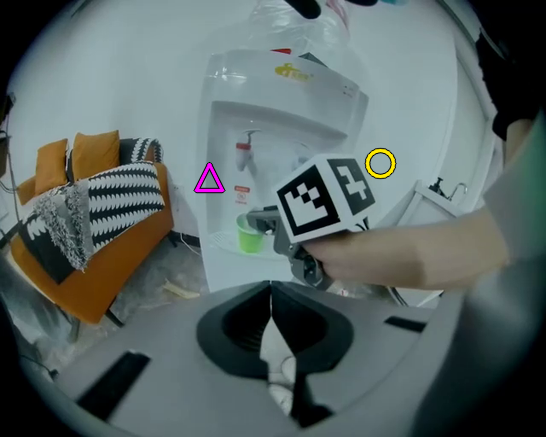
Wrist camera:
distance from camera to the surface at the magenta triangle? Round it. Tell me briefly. That's 9 inches.
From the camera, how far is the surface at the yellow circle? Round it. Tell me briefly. Around 20 inches.
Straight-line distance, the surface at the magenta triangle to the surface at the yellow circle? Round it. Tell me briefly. Just about 29 inches.
